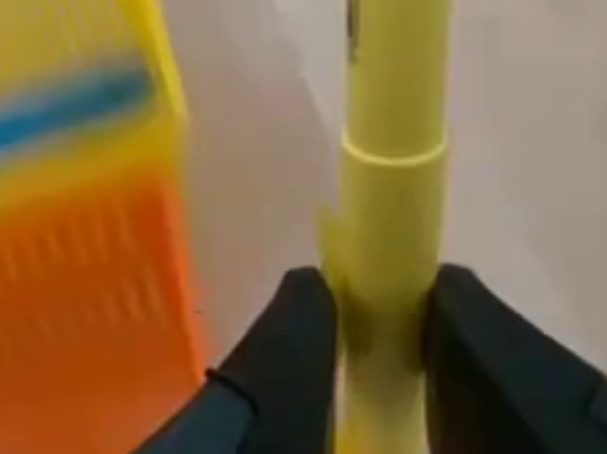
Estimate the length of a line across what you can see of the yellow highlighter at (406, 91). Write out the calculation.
Actual span ≈ 1.0 cm
Endpoints: (349, 89), (444, 93)
Span in the image = √((444 − 349)² + (93 − 89)²) = 95 px
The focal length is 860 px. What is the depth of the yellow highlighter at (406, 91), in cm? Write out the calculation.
Distance = focal length × actual span ÷ span in the image = 860 × 1.0 ÷ 95 = 9.1 cm
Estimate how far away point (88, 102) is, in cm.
32.3
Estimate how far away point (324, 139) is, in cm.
31.6
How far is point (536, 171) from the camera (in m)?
0.290
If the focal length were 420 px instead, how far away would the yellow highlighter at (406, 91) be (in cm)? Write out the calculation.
Distance = focal length × actual span ÷ span in the image = 420 × 1.0 ÷ 95 = 4.4 cm
